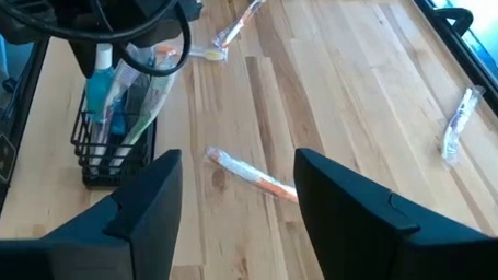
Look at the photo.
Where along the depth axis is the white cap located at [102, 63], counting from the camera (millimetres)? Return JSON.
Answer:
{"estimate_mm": 333}
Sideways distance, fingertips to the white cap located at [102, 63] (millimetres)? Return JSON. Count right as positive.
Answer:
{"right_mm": -114}
